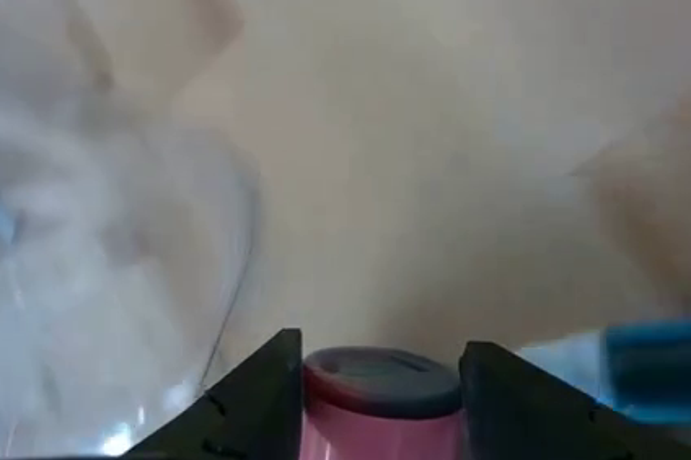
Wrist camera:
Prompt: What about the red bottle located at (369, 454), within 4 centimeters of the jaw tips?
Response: Yes

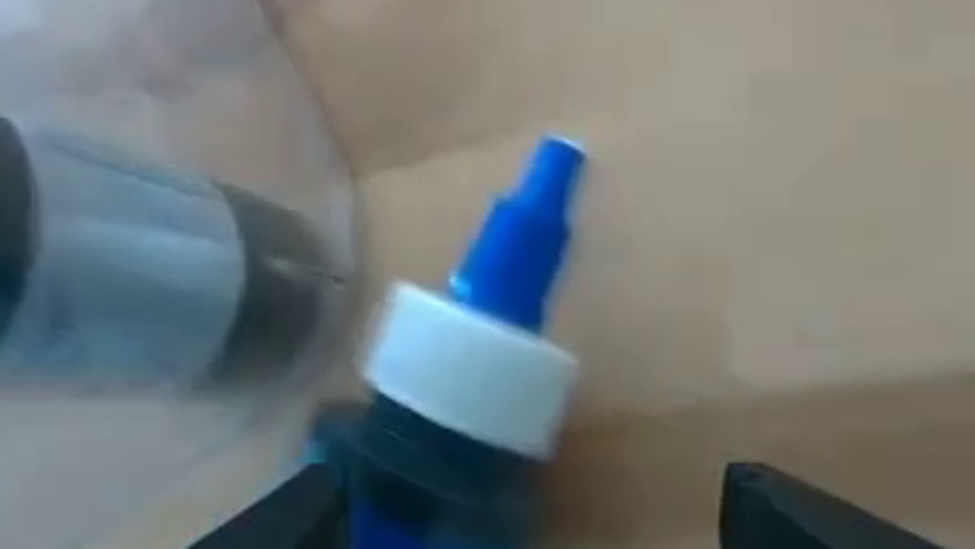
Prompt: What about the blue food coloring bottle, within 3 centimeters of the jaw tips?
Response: Yes

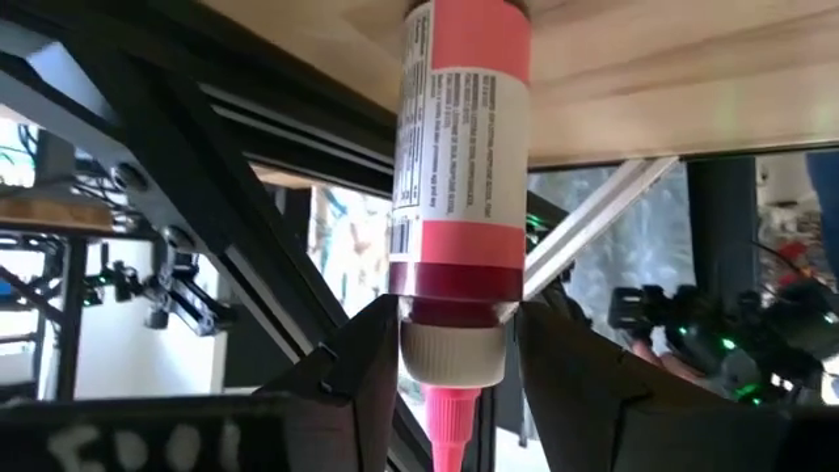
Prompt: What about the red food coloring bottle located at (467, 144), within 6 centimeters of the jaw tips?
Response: Yes

